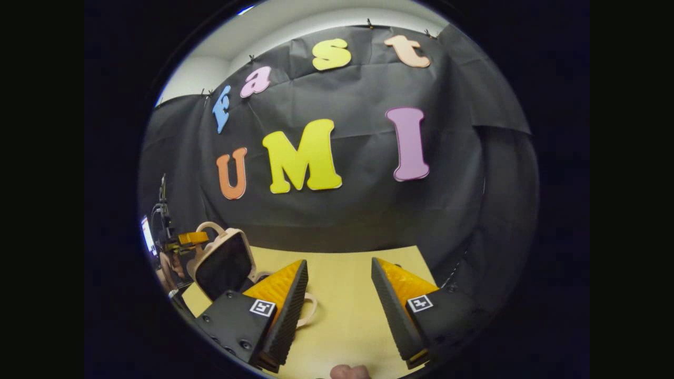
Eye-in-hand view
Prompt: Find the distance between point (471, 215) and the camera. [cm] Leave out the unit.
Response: 66.9

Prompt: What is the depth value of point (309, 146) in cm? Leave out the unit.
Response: 70.3

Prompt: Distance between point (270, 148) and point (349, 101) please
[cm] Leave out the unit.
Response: 42.4

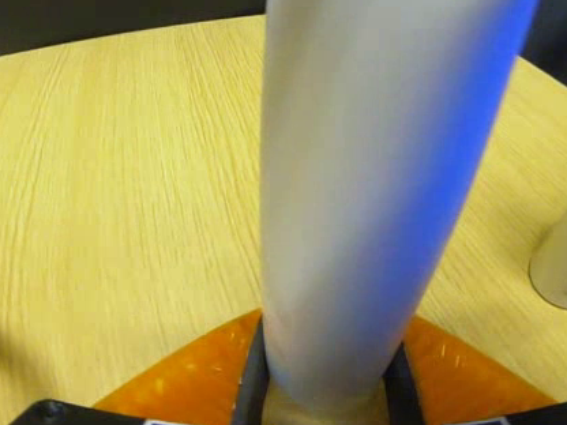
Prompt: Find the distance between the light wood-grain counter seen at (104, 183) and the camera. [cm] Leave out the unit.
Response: 20.9

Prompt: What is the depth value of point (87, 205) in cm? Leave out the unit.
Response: 19.8

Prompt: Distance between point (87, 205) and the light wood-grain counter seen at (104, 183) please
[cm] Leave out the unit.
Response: 1.8

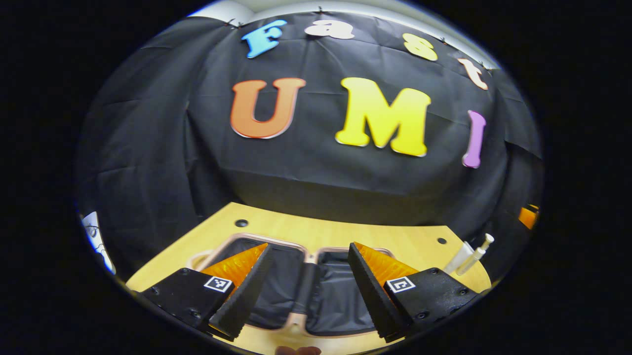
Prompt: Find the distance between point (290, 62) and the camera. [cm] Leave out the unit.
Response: 42.6

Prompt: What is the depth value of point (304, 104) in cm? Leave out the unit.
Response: 46.8

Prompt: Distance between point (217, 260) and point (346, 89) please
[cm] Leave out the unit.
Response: 64.1

